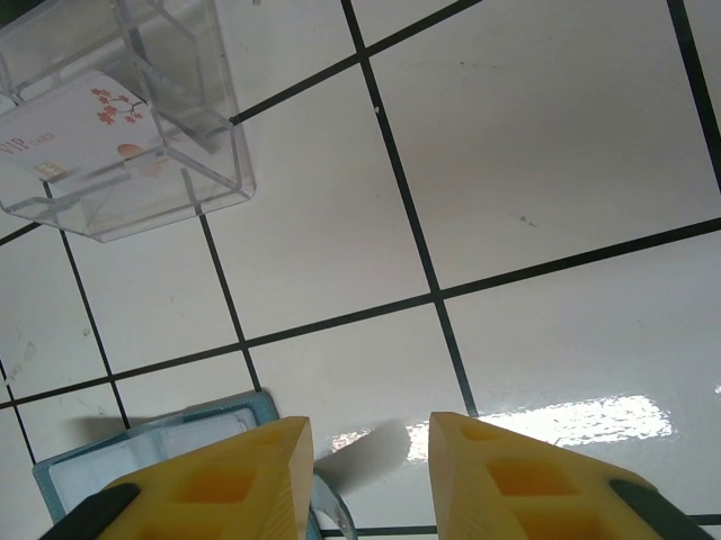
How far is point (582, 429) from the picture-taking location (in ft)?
0.544

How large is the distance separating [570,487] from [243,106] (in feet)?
0.624

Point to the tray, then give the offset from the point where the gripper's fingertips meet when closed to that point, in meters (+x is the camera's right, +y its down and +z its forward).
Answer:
(204, 191), offset (-0.076, -0.074, 0.119)

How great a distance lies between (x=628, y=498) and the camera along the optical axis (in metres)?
0.057

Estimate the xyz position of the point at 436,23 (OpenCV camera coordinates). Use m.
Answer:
(0.028, -0.093, 0.163)

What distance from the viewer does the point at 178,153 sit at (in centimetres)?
19.8

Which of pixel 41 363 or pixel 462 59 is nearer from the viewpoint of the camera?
pixel 462 59

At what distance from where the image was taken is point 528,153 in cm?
15.8

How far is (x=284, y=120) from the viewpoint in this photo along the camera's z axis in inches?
7.55

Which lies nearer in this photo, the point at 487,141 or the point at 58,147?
the point at 487,141

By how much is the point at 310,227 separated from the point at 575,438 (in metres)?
0.135

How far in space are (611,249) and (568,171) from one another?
31 mm

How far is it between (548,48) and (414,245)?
0.274 ft

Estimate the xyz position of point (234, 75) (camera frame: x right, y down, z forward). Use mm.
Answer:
(-56, -89, 197)

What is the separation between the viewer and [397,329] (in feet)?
0.614

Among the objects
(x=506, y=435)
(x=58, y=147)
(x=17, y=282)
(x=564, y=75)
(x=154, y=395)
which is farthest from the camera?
(x=17, y=282)

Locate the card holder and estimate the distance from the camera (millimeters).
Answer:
(169, 129), 191 millimeters

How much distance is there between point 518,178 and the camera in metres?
0.161

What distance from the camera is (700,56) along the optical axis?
0.137 metres
